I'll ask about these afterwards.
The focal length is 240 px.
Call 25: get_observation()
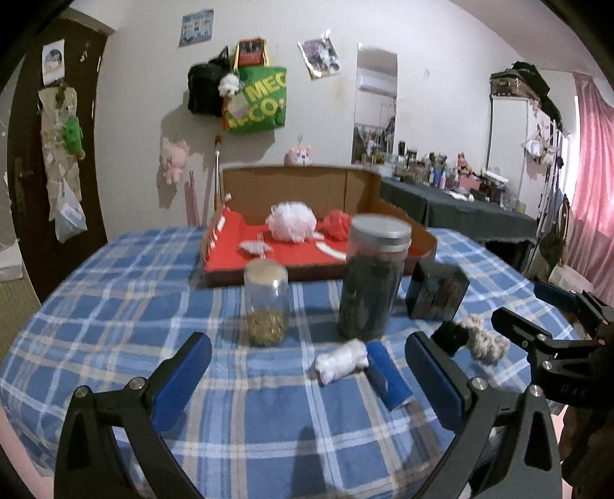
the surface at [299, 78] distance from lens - 42 inches
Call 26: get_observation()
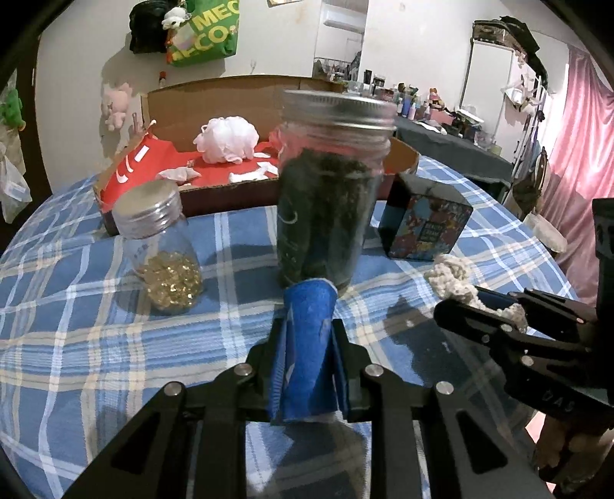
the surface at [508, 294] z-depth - 5 inches
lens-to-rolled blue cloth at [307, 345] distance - 4 inches
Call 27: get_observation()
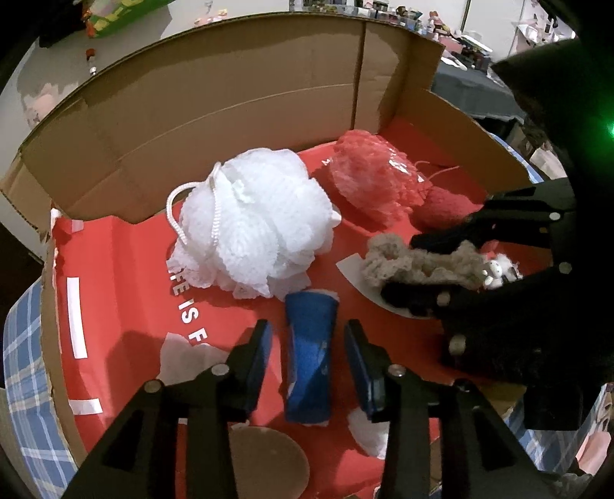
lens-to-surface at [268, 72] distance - 5 inches
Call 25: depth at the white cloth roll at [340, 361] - 8 inches
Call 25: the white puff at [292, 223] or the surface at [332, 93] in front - the white puff at [292, 223]
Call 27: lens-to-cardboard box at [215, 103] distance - 5 inches
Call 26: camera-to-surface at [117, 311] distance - 5 inches
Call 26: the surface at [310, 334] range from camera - 4 inches
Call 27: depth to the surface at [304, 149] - 8 inches
